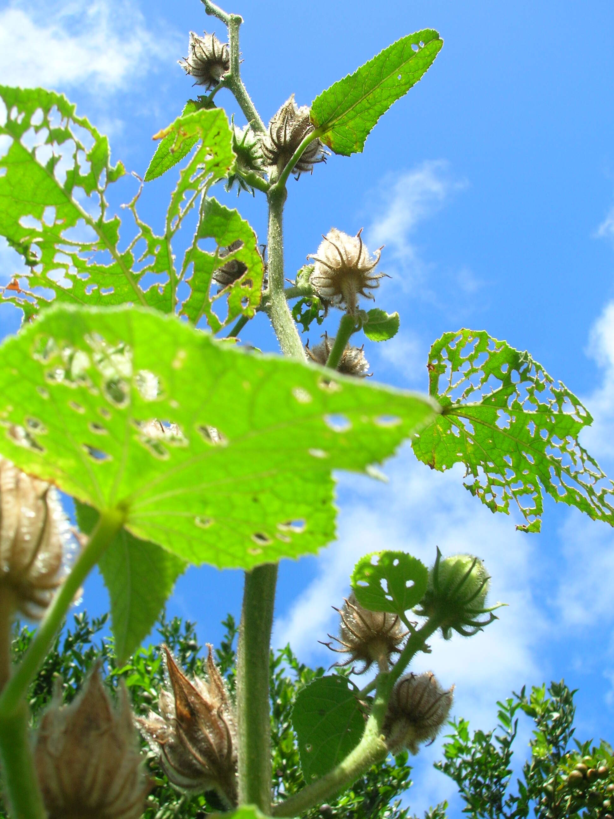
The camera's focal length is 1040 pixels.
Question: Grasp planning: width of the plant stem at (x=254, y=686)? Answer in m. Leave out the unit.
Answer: 0.007

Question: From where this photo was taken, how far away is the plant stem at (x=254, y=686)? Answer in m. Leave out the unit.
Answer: 0.237

